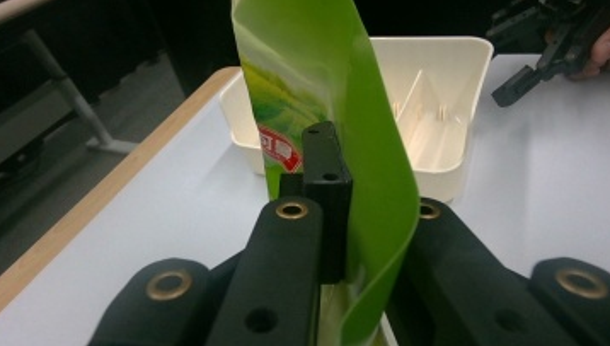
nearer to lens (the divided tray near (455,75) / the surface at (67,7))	the divided tray near (455,75)
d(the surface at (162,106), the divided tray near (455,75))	1.92 m
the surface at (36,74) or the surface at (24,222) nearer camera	the surface at (24,222)
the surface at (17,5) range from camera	1.07 m
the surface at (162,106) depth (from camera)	2.02 m
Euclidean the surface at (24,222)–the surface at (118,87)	1.10 m
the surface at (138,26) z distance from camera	2.33 m
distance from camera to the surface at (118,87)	2.33 m
